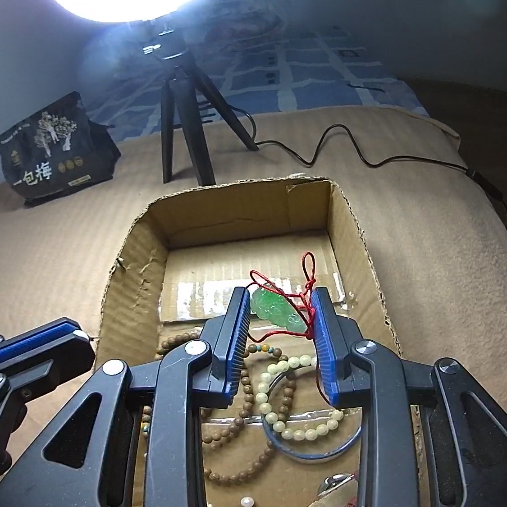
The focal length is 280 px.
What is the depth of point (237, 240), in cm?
25.5
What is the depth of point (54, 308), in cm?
22.7
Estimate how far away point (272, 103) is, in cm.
48.2
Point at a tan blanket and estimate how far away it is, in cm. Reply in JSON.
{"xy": [452, 276], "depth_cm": 20.9}
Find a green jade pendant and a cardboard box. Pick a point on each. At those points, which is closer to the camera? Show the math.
Green jade pendant: pixel (272, 307), depth ≈ 12.1 cm
Cardboard box: pixel (194, 246), depth ≈ 25.5 cm
Depths: 12.1 < 25.5
Closer to the camera: green jade pendant
